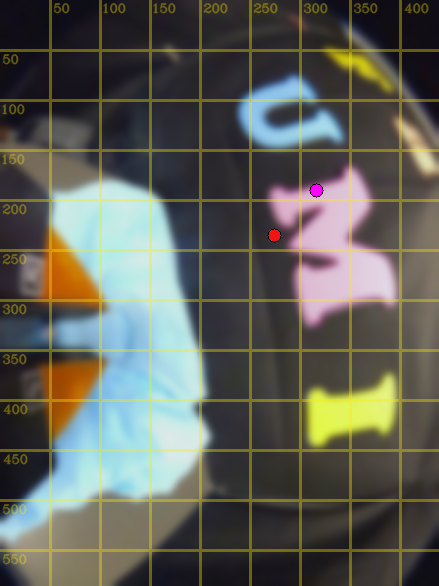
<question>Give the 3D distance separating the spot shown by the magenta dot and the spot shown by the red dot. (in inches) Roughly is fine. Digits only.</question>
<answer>7</answer>
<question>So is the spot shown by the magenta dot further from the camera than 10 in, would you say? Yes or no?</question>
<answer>Yes.</answer>
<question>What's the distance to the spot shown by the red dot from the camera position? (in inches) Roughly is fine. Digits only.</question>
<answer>22</answer>
